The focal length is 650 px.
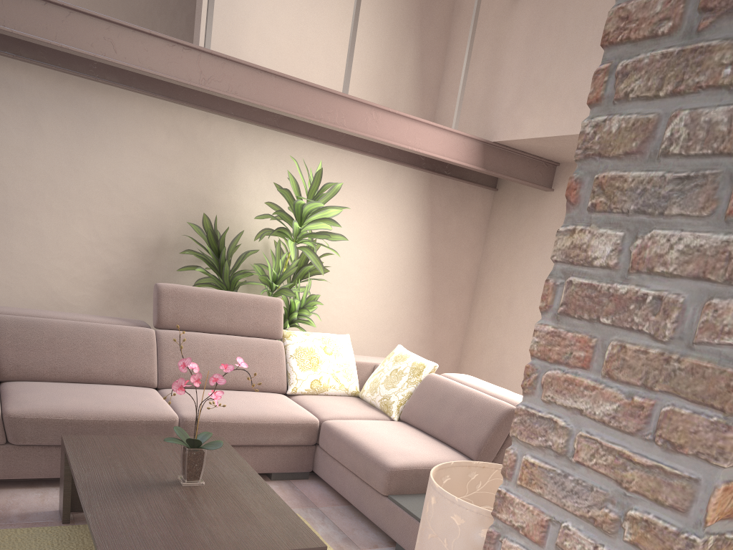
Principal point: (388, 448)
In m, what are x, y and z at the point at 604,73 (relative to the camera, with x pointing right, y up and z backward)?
(0.33, 0.57, -0.99)

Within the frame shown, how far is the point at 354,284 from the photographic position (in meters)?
5.32

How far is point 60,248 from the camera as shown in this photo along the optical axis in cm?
419

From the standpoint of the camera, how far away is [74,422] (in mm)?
3018

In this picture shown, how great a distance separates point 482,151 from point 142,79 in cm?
233

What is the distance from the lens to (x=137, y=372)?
3.60 metres

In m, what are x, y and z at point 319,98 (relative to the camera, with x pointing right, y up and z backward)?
(-0.43, 2.16, -4.01)

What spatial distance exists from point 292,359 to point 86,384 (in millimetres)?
1212

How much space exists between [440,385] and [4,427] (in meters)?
2.23

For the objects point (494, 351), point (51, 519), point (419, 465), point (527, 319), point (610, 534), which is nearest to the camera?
point (610, 534)

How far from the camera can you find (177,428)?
2.48 meters

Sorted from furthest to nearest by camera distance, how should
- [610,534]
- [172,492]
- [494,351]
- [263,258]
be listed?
[494,351] → [263,258] → [172,492] → [610,534]

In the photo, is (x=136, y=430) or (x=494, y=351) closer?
(x=136, y=430)

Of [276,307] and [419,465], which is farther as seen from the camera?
[276,307]

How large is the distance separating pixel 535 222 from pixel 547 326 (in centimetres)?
459

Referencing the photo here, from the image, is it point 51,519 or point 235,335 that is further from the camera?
point 235,335

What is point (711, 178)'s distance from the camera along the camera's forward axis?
33.1 inches

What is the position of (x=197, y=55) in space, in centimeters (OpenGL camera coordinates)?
(-106, 219, -361)

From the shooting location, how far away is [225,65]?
3693 millimetres

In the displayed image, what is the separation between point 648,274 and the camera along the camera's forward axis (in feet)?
3.04

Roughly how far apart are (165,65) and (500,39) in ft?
7.97

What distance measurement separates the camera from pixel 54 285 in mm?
4240

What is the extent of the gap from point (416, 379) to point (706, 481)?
10.4 feet
